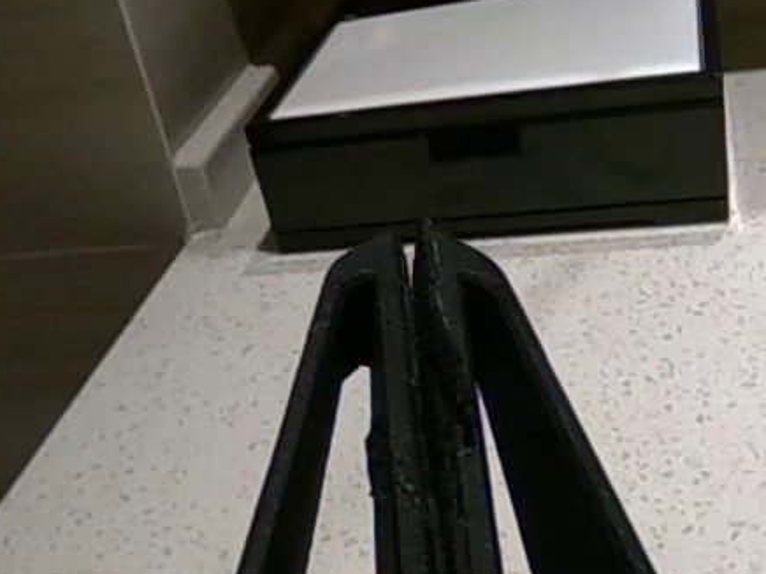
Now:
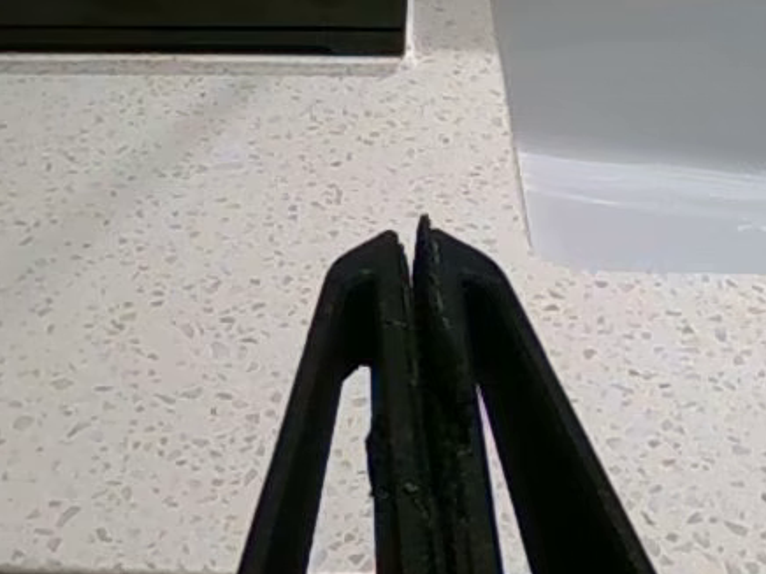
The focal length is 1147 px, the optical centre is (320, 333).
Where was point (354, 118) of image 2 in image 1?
[682, 289]
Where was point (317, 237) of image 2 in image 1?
[652, 412]
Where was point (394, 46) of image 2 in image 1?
[718, 212]
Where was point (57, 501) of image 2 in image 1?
out of view
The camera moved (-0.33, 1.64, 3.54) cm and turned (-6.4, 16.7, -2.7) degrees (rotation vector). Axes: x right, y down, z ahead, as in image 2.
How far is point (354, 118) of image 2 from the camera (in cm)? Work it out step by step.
In image 1: (682, 289)
Lens distortion: small
Corrected for the turn = (682, 289) rotated by (6.4, -16.7, 2.7) degrees = (342, 173)
Shift in y = 173 - 118 = 55 px
Pixels from centre = 173 - 333 = -160 px
Depth = (focal length × move down - pixels from centre × move ahead) / shift = (1147 × 1.64 - (-160) × 3.54) / 55 = (1881.08 - (-566.4)) / 55 = 2447.48 / 55 = 44.5 cm
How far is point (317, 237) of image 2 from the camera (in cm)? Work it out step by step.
In image 1: (652, 412)
Lens distortion: small
Corrected for the turn = (652, 412) rotated by (6.4, -16.7, 2.7) degrees = (307, 289)
Shift in y = 289 - 237 = 52 px
Pixels from centre = 289 - 333 = -44 px
Depth = (focal length × move down - pixels from centre × move ahead) / shift = (1147 × 1.64 - (-44) × 3.54) / 52 = (1881.08 - (-155.76)) / 52 = 2036.84 / 52 = 39.2 cm
